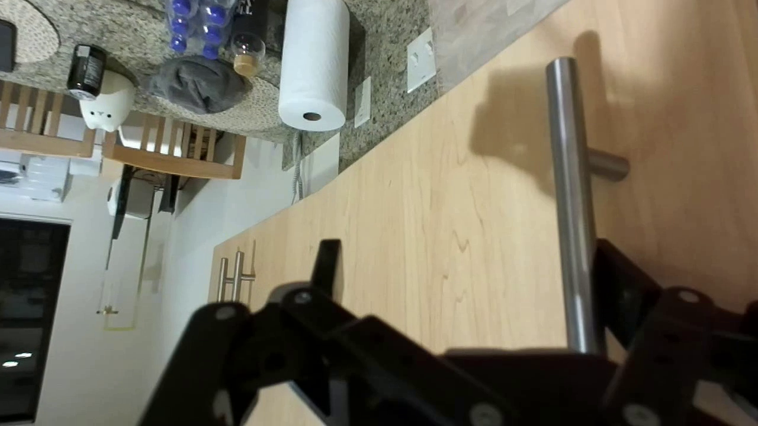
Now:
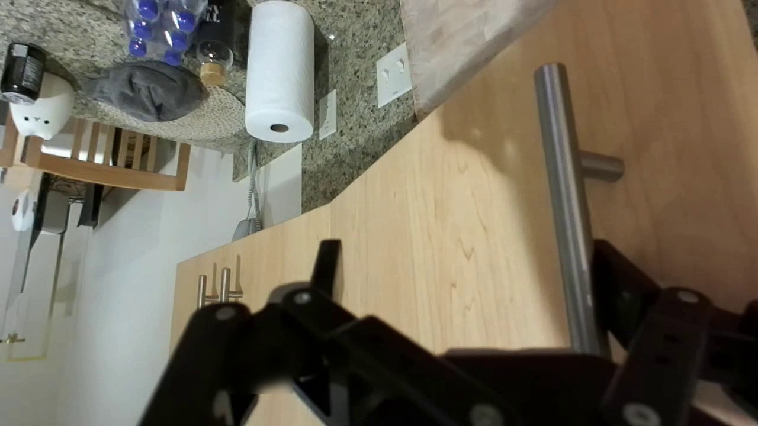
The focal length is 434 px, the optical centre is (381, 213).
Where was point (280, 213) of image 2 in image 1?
hidden
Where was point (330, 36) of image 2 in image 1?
[367, 23]
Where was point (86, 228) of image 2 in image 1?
[167, 214]
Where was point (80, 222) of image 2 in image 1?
[161, 208]
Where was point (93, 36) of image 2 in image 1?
[143, 35]
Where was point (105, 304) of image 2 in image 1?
[181, 283]
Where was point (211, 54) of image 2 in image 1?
[244, 46]
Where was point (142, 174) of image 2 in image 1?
[202, 164]
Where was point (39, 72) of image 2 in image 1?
[100, 70]
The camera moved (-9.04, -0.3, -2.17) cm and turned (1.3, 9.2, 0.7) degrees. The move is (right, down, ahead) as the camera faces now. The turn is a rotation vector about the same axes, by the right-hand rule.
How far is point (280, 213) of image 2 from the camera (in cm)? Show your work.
In image 1: hidden, so can't triangulate
Estimated depth ≈ 125.5 cm
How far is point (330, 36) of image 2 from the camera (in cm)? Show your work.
In image 1: (367, 23)
Lens distortion: small
Without the rotation = (367, 23) rotated by (-1.3, -9.2, -0.7) degrees = (294, 32)
Shift in x = 294 − 330 = -36 px
Pixels from centre = 294 − 381 = -87 px
Depth = (focal length × move right − pixels from centre × move ahead) / shift = (434 × (-9.04) − (-87) × (-2.17)) / (-36) = (-3923.36 − 188.79) / (-36) = -4112.15 / (-36) = 114.2 cm
